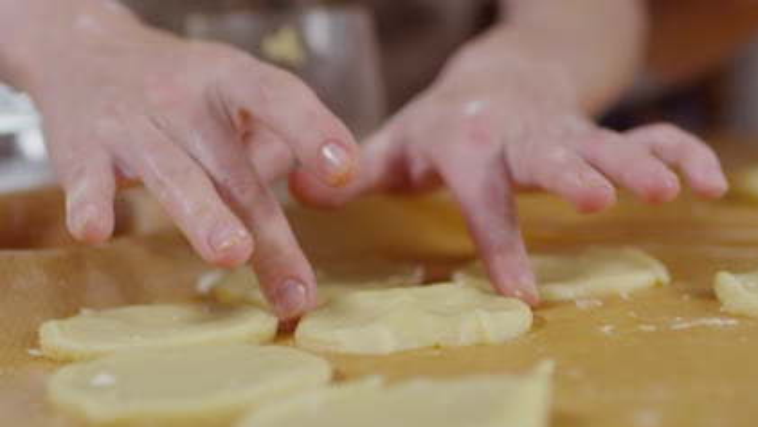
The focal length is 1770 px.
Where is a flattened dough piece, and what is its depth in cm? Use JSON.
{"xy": [182, 382], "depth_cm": 56.4}
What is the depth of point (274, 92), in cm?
64.1
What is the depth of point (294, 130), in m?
0.63
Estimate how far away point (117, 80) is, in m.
0.68
